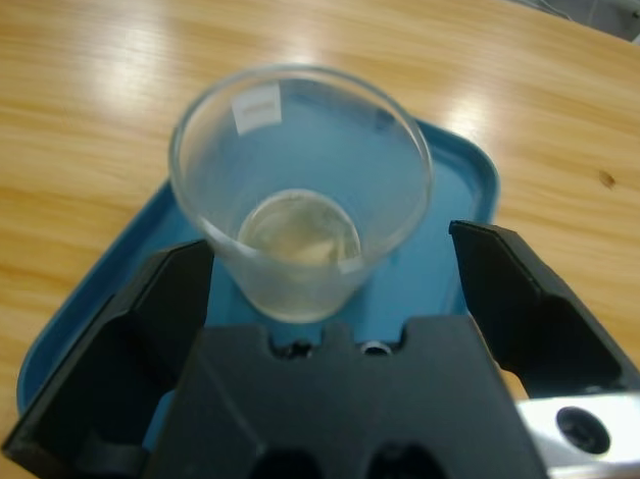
The surface at (417, 113) has a depth from the camera of 22.5 centimetres.
The 3D distance between the surface at (234, 293) and the surface at (592, 295) comes to 20.6 centimetres.
The surface at (151, 61) is at a depth of 22.0 centimetres.
